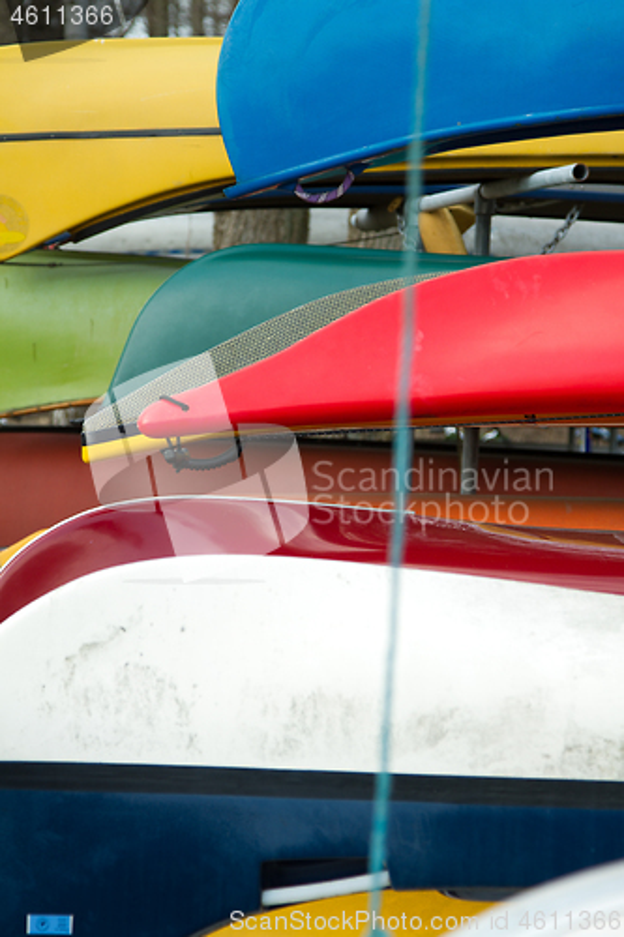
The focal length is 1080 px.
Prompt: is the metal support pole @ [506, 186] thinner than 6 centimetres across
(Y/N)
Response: Y

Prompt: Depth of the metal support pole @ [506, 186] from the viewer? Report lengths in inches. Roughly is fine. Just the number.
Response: 108

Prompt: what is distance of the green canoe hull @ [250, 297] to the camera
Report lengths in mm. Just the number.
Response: 2567

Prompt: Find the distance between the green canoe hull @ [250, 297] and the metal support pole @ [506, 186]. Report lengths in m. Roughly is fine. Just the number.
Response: 0.73

